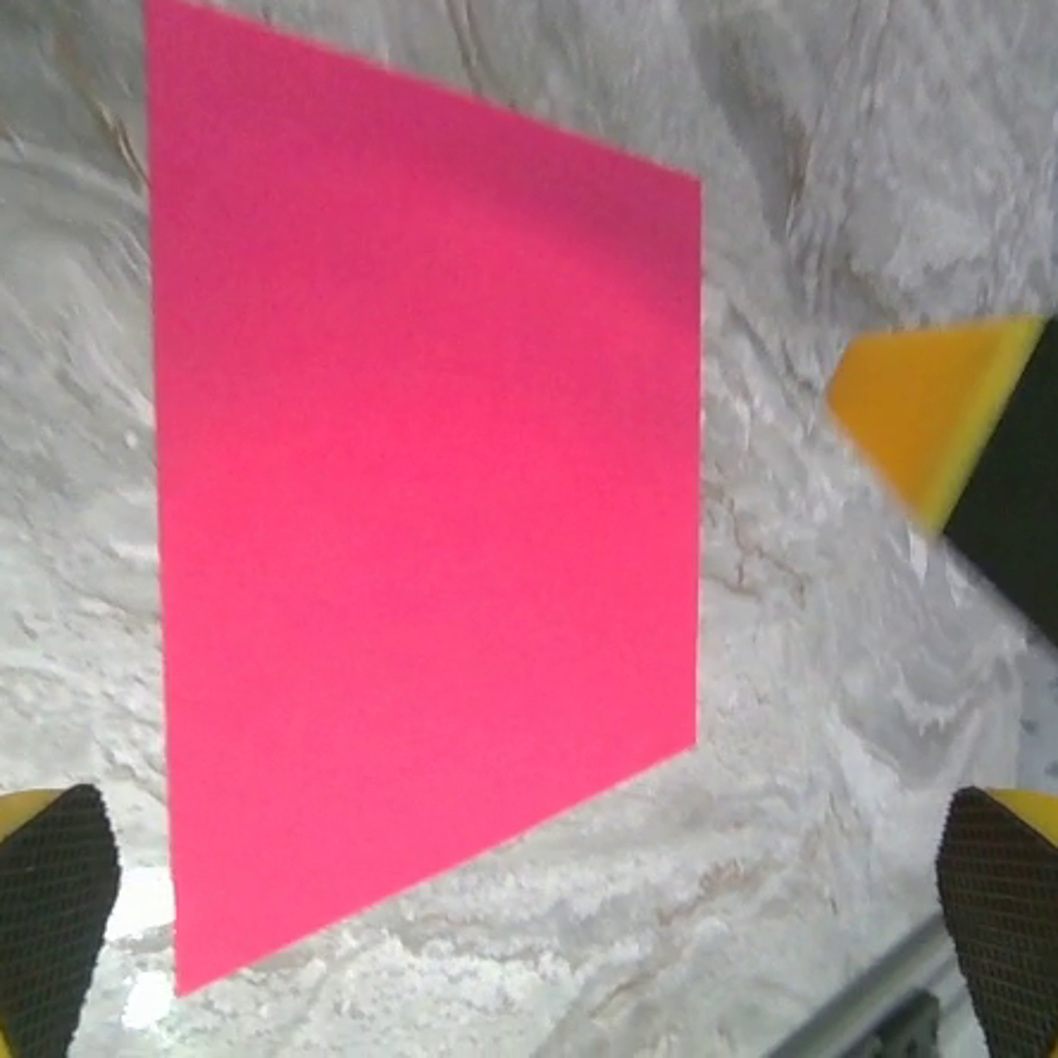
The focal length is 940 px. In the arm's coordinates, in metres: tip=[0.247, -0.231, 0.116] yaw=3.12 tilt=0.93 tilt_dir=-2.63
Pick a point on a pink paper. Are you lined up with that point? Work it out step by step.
Pink paper: at (430, 296)
Spot straight below the gripper: (70, 681)
Offset right in the picture ~ 0.082 m
Offset up in the picture ~ 0.078 m
Picture right, in the arm's axes = (cos(yaw), sin(yaw)) = (cos(3.12), sin(3.12)) = (-1.000, 0.022)
Picture up, in the arm's axes = (-sin(yaw), cos(yaw)) = (-0.022, -1.000)
Move = offset right * picture right + offset up * picture up = 0.082 * (-1.000, 0.022) + 0.078 * (-0.022, -1.000) = (-0.084, -0.076) m
Goal = tip + move = (0.247, -0.231) + (-0.084, -0.076) = (0.163, -0.307) m
Distance to move = sqrt((-0.084)**2 + (-0.076)**2) = 0.113 m
Lined up (within 0.02 m)? 0.113 >= 0.02, so no
